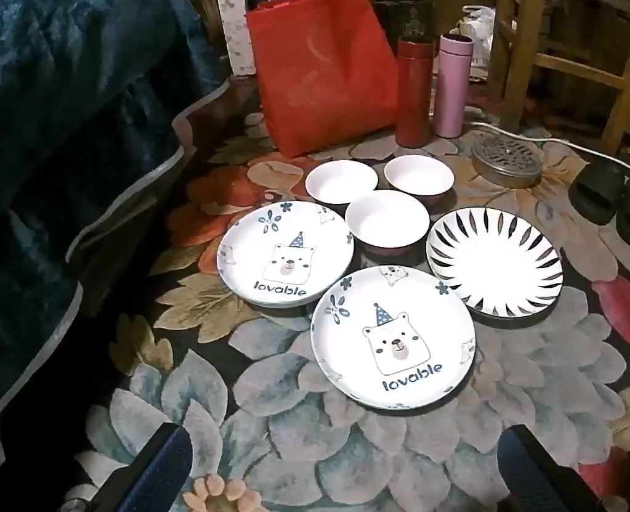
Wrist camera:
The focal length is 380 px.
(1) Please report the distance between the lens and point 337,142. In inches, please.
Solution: 29.2 inches
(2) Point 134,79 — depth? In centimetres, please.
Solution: 41.9 centimetres
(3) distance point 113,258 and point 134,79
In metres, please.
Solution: 0.310 metres
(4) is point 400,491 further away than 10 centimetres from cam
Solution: Yes
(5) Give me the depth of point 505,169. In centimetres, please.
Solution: 59.9 centimetres
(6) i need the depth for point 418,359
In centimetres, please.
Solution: 41.0 centimetres
